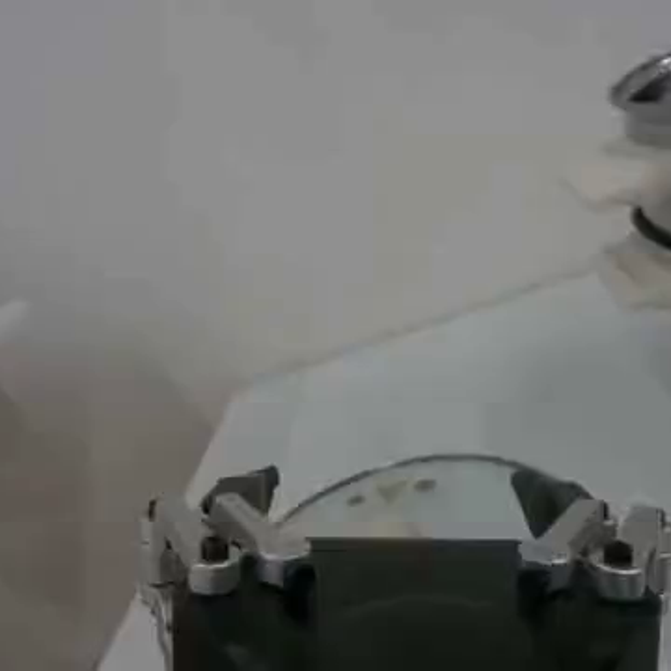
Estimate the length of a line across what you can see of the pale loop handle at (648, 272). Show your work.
Physical size: about 3.4 cm
Edges: (627, 306), (660, 254)
Size in pixels = sqrt((660 - 627)^2 + (306 - 254)^2) = 62 px
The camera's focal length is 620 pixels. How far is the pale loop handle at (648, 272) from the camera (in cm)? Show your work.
Depth = focal length * physical size / size in pixels = 620 * 3.4 / 62 = 34.0 cm
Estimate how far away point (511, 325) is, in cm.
63.2
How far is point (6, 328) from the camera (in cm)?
55.7
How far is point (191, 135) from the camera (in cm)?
64.3
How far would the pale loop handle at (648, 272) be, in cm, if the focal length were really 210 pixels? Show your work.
Depth = focal length * physical size / size in pixels = 210 * 3.4 / 62 = 11.5 cm
